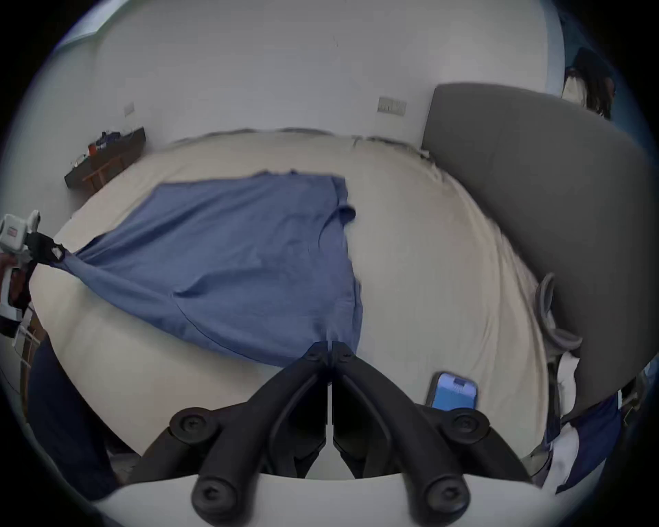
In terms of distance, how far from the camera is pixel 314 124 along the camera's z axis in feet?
3.472

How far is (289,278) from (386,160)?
0.720 metres

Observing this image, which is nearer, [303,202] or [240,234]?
[240,234]

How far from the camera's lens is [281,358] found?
7.74 inches

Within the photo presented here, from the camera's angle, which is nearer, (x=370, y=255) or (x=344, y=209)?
(x=370, y=255)

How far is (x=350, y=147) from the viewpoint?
0.832 m

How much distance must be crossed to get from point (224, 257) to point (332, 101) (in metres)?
1.207

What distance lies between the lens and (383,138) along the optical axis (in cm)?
109.3

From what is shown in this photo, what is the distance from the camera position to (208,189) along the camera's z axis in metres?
0.448

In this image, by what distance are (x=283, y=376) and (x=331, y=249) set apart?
26.1 cm

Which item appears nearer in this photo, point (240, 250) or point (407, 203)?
point (240, 250)

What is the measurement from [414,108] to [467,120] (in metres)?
0.506

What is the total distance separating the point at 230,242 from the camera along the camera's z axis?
316mm

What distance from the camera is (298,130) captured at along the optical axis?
107.3 cm

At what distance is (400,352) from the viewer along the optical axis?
215mm

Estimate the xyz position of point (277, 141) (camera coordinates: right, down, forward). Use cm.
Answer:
(-25.4, -60.7, 82.1)

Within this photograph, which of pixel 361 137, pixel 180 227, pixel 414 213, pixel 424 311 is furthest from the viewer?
pixel 361 137

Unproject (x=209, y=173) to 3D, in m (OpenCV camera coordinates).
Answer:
(-0.395, -0.299, 0.523)

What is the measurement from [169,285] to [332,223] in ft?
0.988

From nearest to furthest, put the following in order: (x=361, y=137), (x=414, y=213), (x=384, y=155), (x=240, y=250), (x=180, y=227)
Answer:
(x=240, y=250)
(x=180, y=227)
(x=414, y=213)
(x=384, y=155)
(x=361, y=137)

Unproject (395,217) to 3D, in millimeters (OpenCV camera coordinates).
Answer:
(150, -106, 422)

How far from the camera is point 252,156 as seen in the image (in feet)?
2.099

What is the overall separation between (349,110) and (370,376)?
1359 mm
